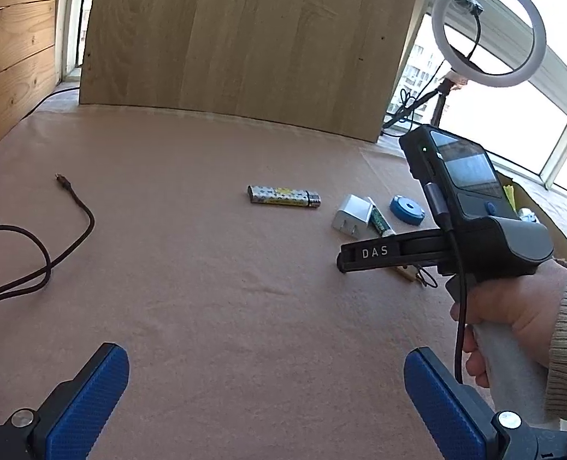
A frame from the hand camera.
camera to the point at <196, 383> distance pls
Roughly 18.8 centimeters from the viewpoint.
How far is the point at <490, 107> located from the point at <275, 304>?
Close to 96.3 centimeters.
the depth at the point at <275, 304>?
Roughly 25.7 centimeters from the viewpoint.
